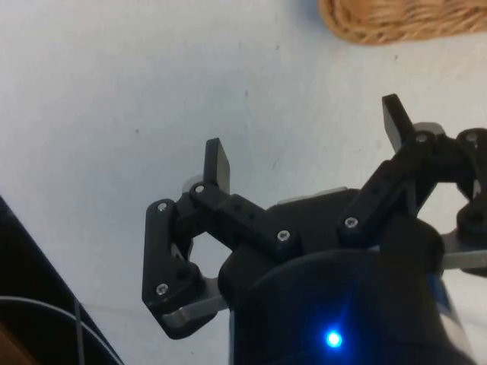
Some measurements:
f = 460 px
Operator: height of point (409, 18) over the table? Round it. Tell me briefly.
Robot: Its height is 0.05 metres.
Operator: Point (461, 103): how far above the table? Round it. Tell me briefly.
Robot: It's 0.00 metres up.
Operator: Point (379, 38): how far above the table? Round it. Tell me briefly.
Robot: It's 0.05 metres up.
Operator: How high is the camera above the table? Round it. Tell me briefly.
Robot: It's 0.36 metres up.
